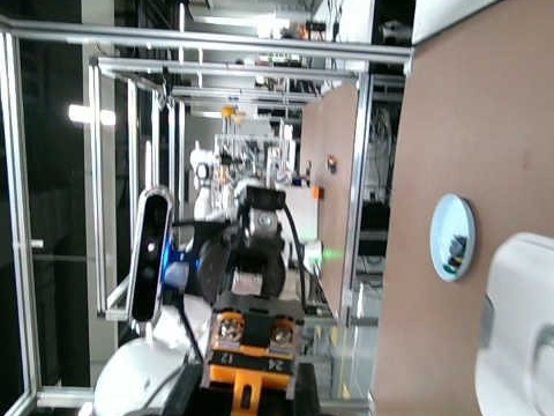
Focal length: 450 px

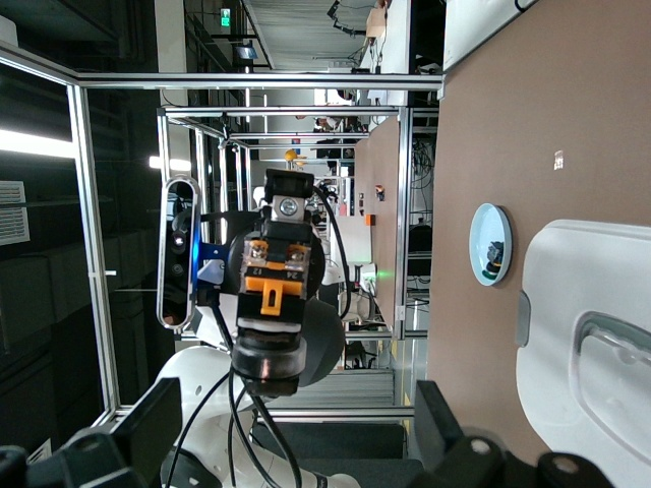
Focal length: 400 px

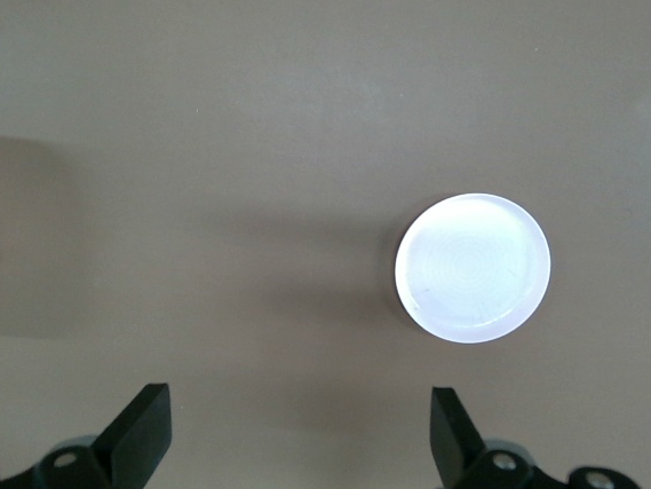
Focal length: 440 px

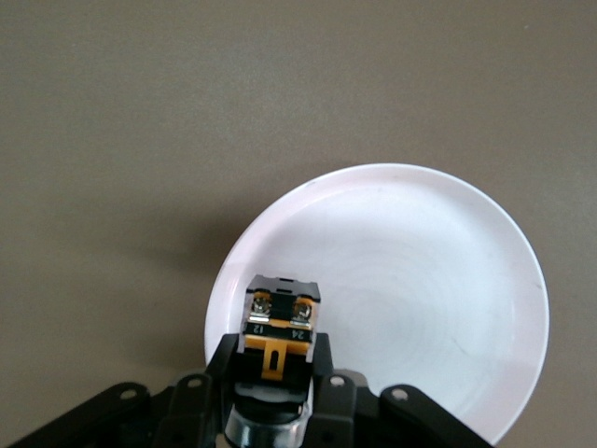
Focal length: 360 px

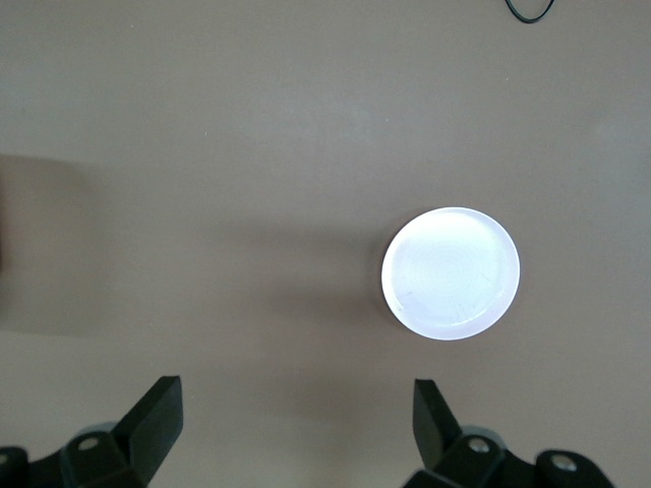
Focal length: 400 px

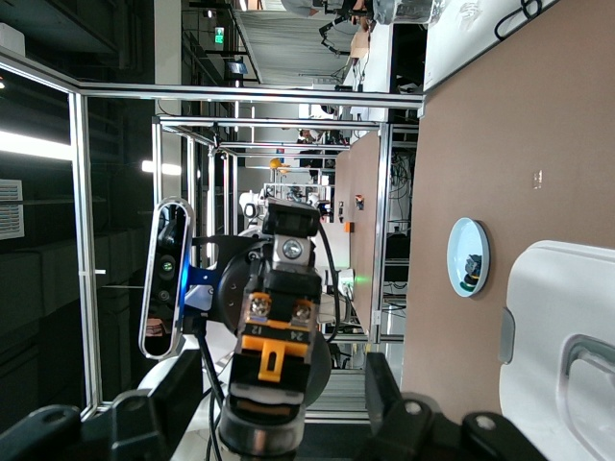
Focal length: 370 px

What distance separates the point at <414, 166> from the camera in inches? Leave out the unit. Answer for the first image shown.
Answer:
48.3
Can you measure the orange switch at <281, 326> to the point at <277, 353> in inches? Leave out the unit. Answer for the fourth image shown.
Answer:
0.4
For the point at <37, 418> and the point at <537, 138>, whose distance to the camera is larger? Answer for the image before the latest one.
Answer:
point at <37, 418>
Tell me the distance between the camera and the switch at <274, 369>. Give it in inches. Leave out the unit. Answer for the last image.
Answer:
4.9
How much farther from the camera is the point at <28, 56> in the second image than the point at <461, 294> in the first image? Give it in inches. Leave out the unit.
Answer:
6.5
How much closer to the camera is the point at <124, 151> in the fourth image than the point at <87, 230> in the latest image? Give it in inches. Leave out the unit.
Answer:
42.9
